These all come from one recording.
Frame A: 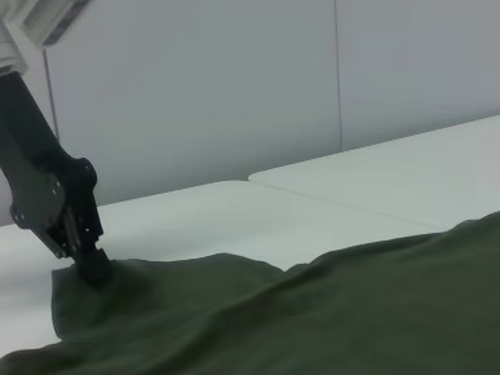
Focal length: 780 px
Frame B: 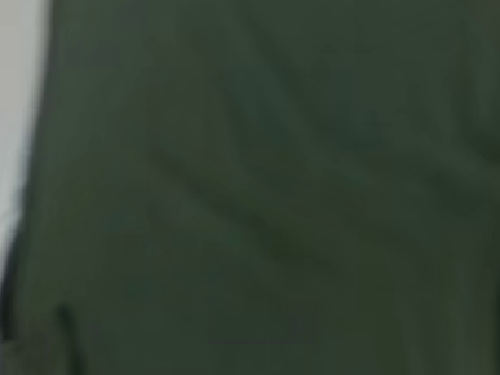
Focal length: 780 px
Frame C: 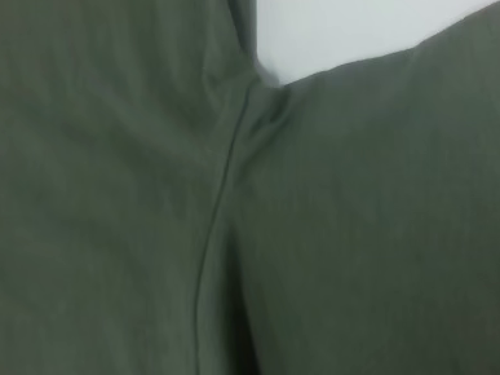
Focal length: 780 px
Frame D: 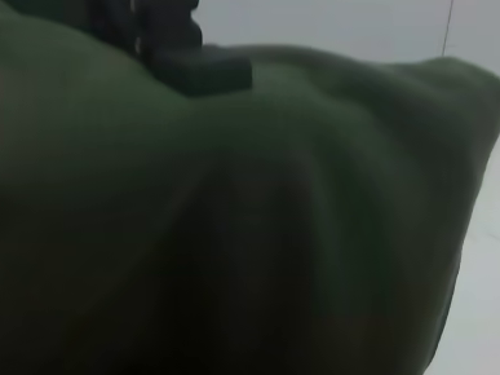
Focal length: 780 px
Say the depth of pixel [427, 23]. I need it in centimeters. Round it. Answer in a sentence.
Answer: It's roughly 98cm from the lens.
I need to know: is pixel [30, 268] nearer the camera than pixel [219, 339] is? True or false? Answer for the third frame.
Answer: false
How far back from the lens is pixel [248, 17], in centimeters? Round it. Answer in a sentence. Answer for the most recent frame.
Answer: It's 90cm away.
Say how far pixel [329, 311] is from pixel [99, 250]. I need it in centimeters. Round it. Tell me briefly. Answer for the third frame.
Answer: Best guess: 10cm.
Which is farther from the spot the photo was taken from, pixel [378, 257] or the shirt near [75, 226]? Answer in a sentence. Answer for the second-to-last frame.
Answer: That's the shirt near [75, 226].
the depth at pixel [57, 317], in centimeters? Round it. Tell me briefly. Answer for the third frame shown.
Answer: 29cm from the camera.
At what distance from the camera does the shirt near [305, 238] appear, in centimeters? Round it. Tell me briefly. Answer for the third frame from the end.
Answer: 41cm.
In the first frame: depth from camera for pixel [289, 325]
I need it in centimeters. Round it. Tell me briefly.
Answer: Approximately 48cm.
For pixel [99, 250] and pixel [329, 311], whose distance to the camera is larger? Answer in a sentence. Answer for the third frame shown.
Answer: The farther one is pixel [99, 250].
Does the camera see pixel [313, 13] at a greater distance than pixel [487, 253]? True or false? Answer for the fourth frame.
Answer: true
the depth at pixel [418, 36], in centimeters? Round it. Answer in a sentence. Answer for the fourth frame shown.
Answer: It's 98cm away.
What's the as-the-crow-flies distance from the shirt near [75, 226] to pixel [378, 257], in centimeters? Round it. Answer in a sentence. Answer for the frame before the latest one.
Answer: It comes to 12cm.
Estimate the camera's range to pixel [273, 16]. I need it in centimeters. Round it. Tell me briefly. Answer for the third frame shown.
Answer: Approximately 27cm.
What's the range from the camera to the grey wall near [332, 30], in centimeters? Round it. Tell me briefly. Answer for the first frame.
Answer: 104cm.
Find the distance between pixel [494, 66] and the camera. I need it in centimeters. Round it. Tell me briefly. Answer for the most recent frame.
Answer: Estimated at 104cm.
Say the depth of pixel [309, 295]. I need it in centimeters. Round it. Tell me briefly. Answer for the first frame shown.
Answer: 52cm.
